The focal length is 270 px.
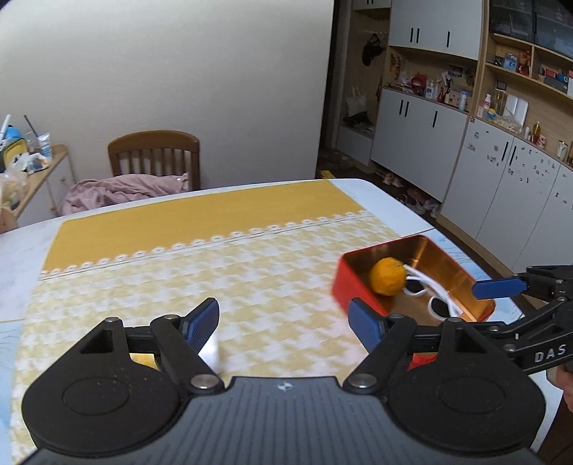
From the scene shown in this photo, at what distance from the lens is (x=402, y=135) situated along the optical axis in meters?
2.198

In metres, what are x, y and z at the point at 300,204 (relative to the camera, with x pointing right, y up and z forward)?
(0.035, 0.075, 0.585)

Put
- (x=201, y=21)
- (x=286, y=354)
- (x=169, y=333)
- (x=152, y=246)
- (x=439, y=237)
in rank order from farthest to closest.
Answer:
(x=201, y=21)
(x=439, y=237)
(x=152, y=246)
(x=286, y=354)
(x=169, y=333)

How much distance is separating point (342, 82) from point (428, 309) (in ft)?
10.113

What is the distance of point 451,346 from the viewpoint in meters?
0.068

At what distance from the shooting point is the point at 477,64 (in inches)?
50.99

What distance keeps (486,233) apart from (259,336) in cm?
206.4

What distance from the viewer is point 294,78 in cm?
116.0

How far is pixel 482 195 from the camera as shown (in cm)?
160.6

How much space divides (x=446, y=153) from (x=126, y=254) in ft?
7.389

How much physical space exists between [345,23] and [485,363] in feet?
11.211

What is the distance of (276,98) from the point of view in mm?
1183

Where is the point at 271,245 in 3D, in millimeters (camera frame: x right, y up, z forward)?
(-22, -13, 460)

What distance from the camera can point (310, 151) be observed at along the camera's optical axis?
1444mm

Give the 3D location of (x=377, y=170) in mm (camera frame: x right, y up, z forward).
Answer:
(1000, 731, 2724)

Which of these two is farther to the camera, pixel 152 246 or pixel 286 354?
pixel 152 246

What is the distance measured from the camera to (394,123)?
2248 mm

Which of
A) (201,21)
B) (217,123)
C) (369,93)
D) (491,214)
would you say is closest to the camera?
(201,21)

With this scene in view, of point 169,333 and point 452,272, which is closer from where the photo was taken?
point 169,333

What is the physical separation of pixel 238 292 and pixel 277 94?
1117mm

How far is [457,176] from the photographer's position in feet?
5.851

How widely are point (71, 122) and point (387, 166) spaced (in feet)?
8.543

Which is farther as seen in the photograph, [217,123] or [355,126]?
[355,126]
